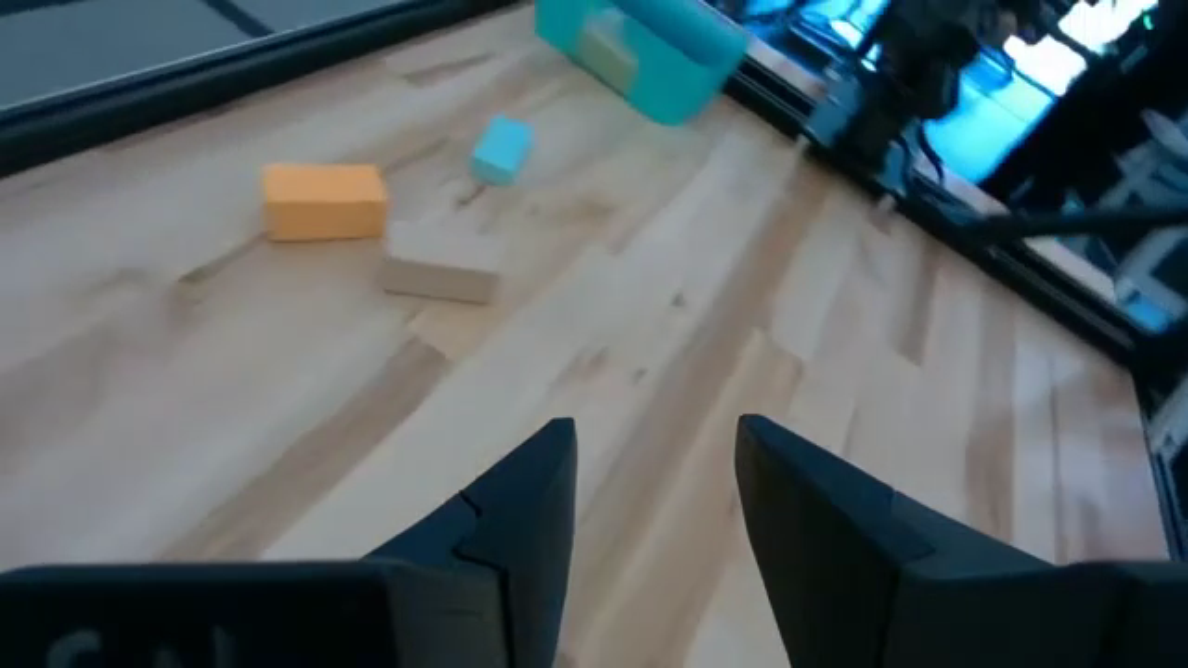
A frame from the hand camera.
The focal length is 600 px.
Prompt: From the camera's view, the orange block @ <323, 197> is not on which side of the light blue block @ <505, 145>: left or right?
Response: right

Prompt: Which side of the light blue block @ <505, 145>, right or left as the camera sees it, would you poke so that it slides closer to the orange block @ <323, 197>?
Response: right

